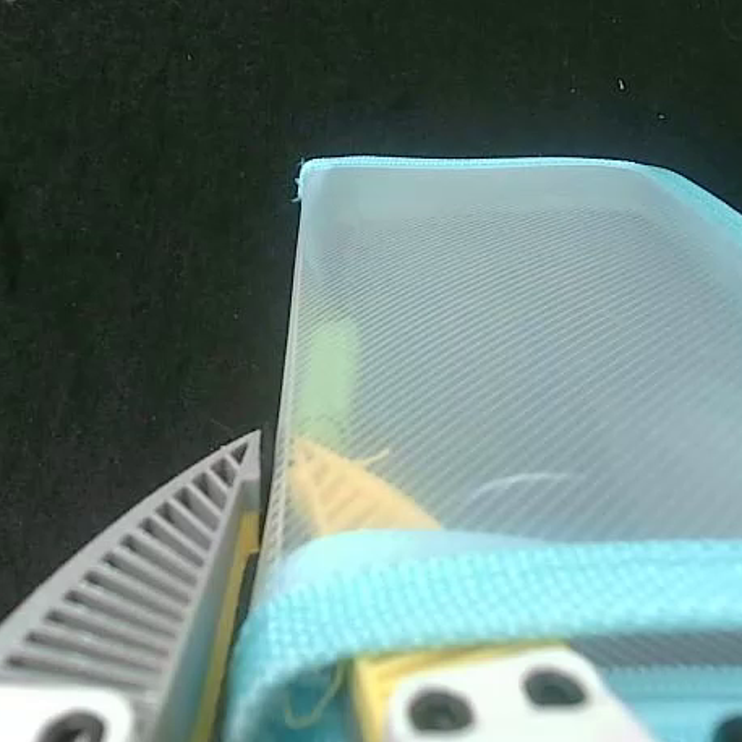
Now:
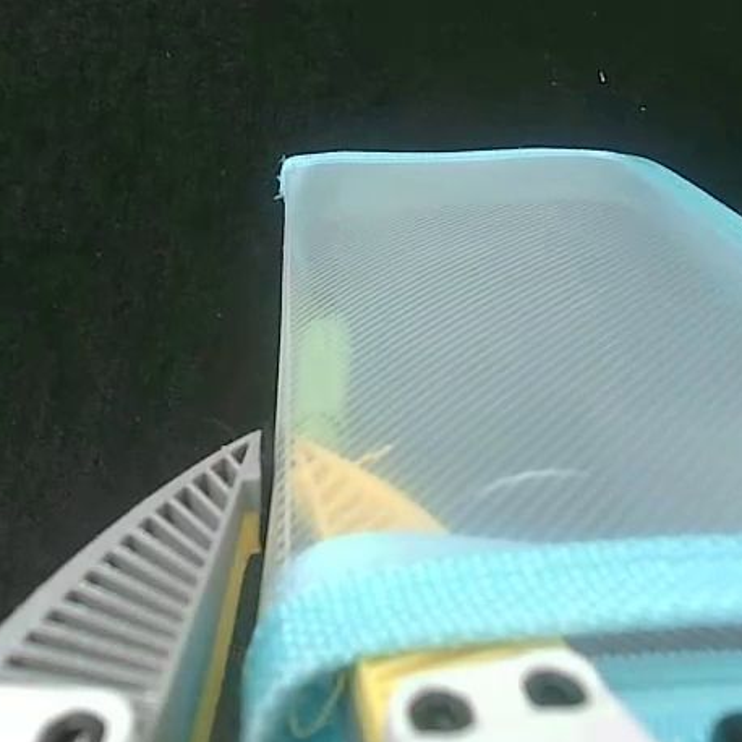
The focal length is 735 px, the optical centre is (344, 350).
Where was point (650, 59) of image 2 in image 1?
[669, 66]
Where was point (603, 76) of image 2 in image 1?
[622, 84]
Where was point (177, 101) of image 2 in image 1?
[197, 103]
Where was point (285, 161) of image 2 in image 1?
[305, 164]
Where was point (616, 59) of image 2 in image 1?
[635, 66]
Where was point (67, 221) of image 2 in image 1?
[87, 221]
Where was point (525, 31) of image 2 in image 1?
[545, 37]
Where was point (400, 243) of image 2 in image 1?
[418, 247]
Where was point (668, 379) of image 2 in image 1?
[685, 387]
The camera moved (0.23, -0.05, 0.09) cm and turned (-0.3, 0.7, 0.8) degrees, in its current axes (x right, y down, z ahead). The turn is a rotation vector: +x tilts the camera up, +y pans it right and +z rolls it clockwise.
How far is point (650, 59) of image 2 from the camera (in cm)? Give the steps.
Match in image 1: (669, 66)
Lens distortion: small
Without the rotation = (669, 66) rotated by (0.3, -0.7, -0.8) degrees = (655, 59)
Disparity in x = 655 − 650 = 5 px, too small to triangulate
Depth by eye ≈ 26.6 cm
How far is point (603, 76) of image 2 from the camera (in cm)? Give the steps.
Match in image 1: (622, 84)
Lens distortion: small
Without the rotation = (622, 84) rotated by (0.3, -0.7, -0.8) degrees = (609, 77)
Disparity in x = 609 − 603 = 6 px, too small to triangulate
Depth by eye ≈ 26.5 cm
